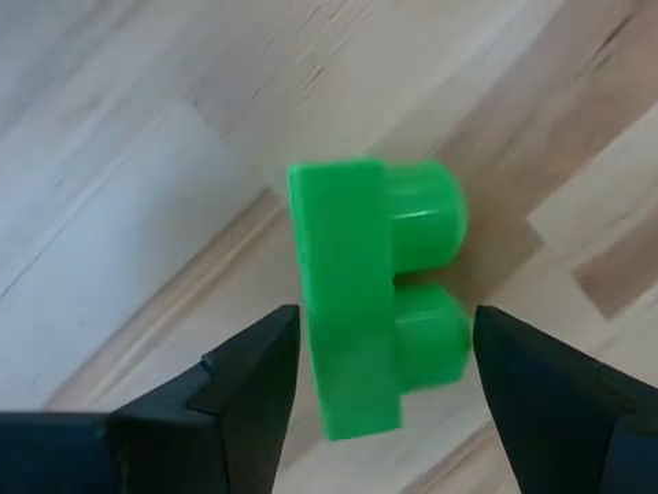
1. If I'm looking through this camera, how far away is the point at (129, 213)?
About 12.3 centimetres
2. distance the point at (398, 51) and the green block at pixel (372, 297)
About 6.4 centimetres
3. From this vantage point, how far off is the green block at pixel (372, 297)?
About 9.9 centimetres
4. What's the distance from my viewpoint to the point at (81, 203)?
About 12.2 centimetres
